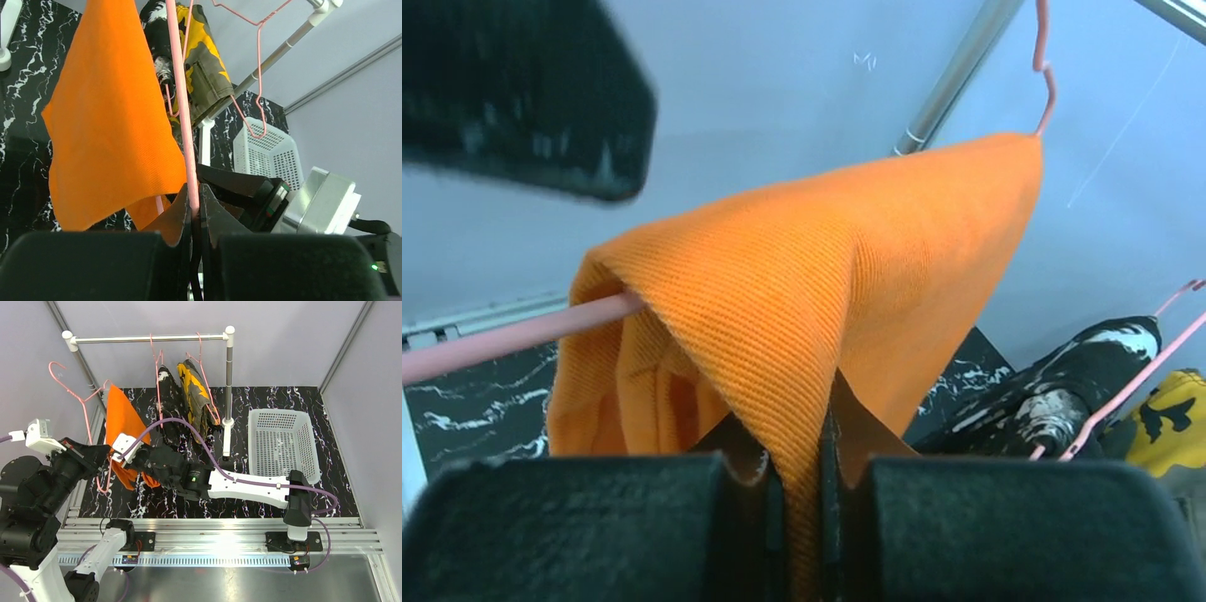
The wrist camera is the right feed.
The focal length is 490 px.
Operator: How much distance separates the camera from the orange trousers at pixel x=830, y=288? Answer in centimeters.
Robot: ~10.2 cm
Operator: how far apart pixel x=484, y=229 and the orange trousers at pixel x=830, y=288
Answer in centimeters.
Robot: ~49.2 cm
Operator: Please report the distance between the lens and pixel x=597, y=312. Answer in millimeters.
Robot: ~90 mm
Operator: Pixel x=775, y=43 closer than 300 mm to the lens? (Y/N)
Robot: N
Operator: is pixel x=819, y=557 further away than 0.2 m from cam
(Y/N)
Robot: N
